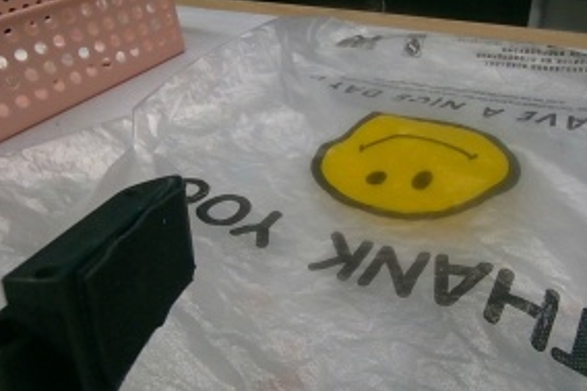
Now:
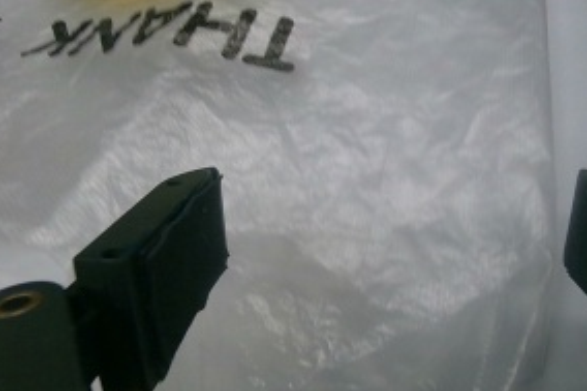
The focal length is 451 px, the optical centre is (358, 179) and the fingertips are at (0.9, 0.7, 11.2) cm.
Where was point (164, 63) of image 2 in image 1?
[474, 336]
